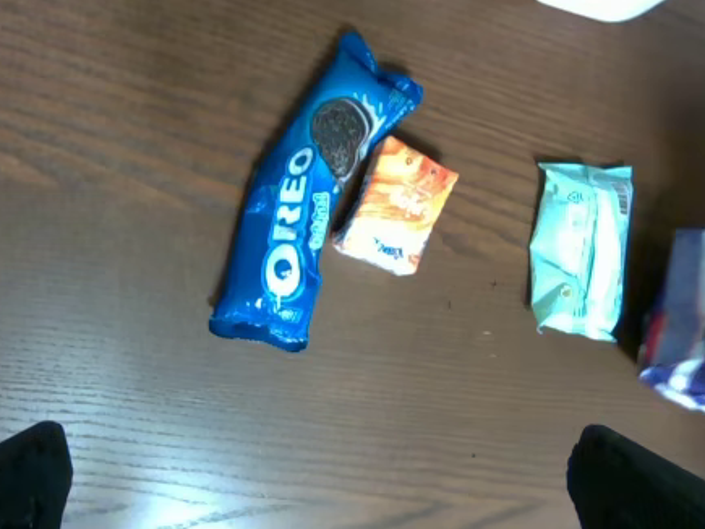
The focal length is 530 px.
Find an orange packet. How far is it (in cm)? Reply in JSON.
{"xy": [407, 184], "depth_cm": 31.4}
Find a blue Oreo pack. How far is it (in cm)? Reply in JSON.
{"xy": [362, 101], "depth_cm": 30.2}
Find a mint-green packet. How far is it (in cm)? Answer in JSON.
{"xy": [577, 247], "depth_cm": 36.1}
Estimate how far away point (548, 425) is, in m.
0.40
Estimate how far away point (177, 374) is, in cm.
31.8
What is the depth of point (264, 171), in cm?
30.7
